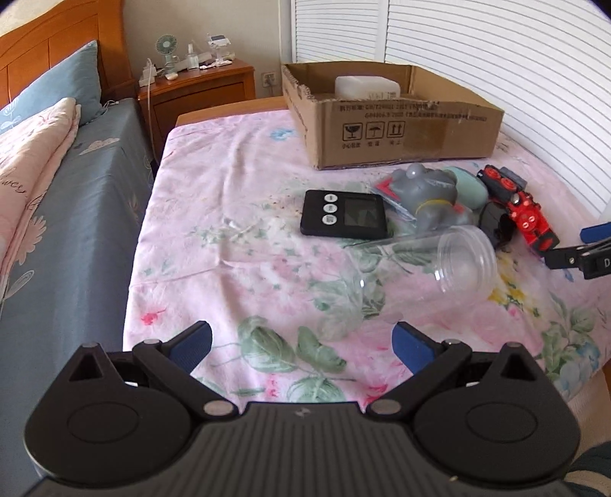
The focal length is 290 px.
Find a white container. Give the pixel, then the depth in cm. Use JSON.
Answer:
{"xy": [366, 86], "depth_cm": 34.8}

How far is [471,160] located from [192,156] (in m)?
0.354

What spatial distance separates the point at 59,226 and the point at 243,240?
1.410ft

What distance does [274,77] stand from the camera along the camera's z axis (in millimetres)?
1374

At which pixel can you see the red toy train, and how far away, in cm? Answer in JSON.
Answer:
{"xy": [523, 213], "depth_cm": 18.4}

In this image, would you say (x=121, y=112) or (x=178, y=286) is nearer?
(x=178, y=286)

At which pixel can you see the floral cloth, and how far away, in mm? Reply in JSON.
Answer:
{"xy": [237, 213], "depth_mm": 243}

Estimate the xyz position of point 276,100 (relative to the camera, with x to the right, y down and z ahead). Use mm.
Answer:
(-45, -272, 442)

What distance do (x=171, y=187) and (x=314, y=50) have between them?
4.019 ft

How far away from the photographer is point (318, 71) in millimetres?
406

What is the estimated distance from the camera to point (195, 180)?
0.283 meters

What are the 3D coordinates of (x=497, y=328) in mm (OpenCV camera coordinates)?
(137, 50, 161)

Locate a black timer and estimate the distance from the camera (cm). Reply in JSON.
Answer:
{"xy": [343, 213], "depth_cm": 22.7}

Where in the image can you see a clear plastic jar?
(412,275)

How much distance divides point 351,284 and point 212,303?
96 millimetres

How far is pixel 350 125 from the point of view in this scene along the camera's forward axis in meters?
0.249

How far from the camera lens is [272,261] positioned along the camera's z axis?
0.207 meters

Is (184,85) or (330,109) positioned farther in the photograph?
(184,85)

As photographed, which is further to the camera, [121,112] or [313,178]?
[121,112]

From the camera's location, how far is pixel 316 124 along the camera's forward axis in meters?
0.243

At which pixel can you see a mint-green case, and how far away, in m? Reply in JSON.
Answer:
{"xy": [471, 187], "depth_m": 0.236}

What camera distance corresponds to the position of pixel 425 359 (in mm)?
103

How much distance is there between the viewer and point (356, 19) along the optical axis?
74.0cm
